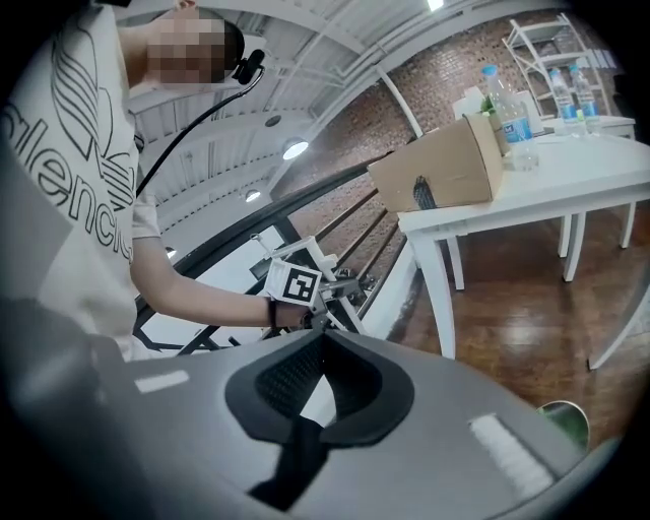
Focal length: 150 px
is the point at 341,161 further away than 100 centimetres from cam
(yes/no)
yes

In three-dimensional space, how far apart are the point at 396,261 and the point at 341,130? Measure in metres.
approx. 2.835 metres

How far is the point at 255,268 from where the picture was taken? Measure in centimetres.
approx. 430.4 centimetres

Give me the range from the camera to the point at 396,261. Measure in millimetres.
approx. 1121 millimetres

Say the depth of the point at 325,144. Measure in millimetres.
approx. 2844 millimetres

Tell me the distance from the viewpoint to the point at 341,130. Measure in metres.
approx. 2.468 metres

